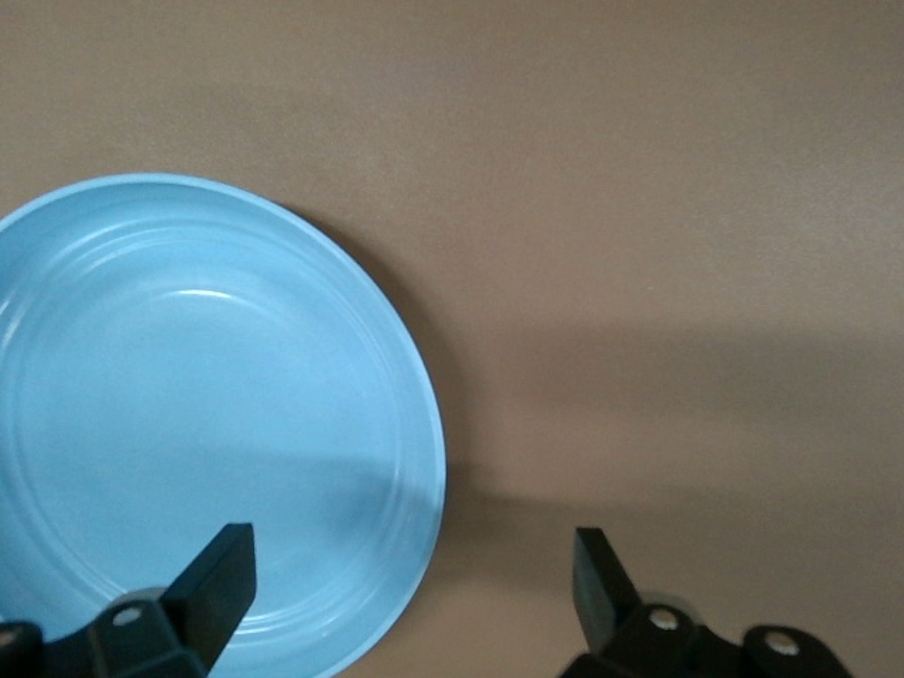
Is moving up or moving down in the wrist cam view what aims the gripper at the blue plate at pixel <208, 370>?
Answer: up
How far does the TCP still need to travel forward to reach the level of the blue plate at pixel <208, 370>?
Answer: approx. 1.9 inches
For alignment with the blue plate at pixel <208, 370>, what lateral step should the arm take?
Answer: 3.3 inches to the left
